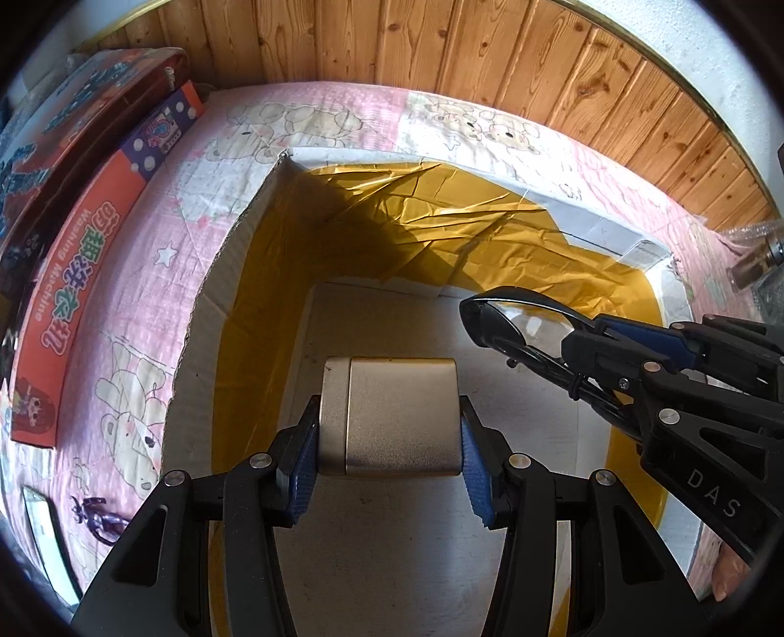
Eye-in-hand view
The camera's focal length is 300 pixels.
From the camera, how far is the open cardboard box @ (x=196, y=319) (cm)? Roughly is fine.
8 cm.
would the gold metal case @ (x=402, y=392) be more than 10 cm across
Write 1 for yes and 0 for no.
0
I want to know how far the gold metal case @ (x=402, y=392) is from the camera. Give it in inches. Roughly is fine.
4 in.
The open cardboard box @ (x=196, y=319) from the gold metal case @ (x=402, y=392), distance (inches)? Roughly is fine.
3 in.
